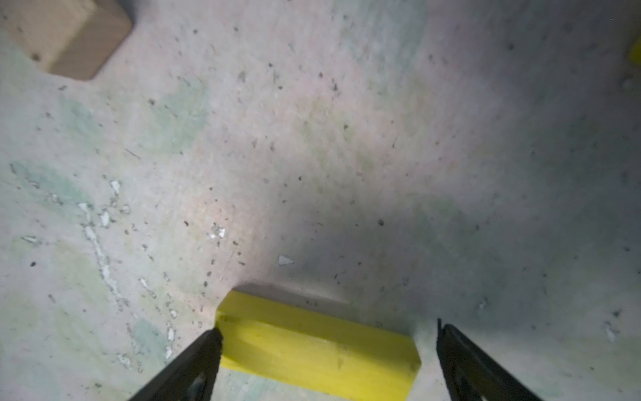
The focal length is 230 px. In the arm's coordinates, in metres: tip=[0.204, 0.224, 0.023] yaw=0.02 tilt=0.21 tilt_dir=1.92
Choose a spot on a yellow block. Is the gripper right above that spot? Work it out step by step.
Yellow block: at (299, 347)
Spot straight below the gripper: (325, 336)
Gap right in the picture: about -0.011 m
Gap up in the picture: about -0.005 m
Picture right, in the arm's axes = (cos(yaw), sin(yaw)) = (cos(0.02), sin(0.02)) = (1.000, 0.020)
Picture up, in the arm's axes = (-sin(yaw), cos(yaw)) = (-0.020, 1.000)
Move = gap right * picture right + gap up * picture up = -0.011 * (1.000, 0.020) + (-0.005) * (-0.020, 1.000) = (-0.011, -0.005) m
New position = tip + move = (0.204, 0.224) + (-0.011, -0.005) = (0.193, 0.219) m
Distance to move = sqrt((-0.011)^2 + (-0.005)^2) = 0.012 m
Lined up (within 0.02 m)? 0.012 < 0.02, so yes
